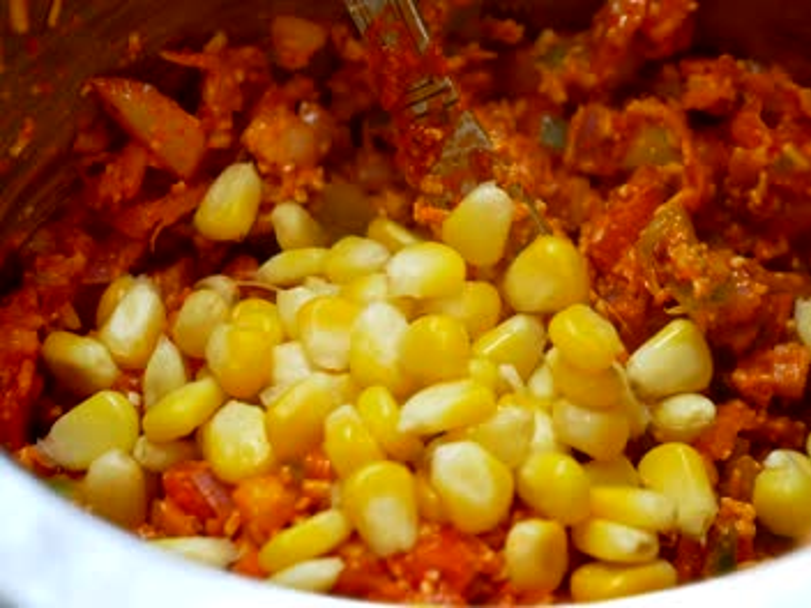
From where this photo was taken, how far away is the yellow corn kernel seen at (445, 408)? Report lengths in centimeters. Roughly 23.5 cm.
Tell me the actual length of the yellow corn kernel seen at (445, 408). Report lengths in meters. Roughly 0.011 m.
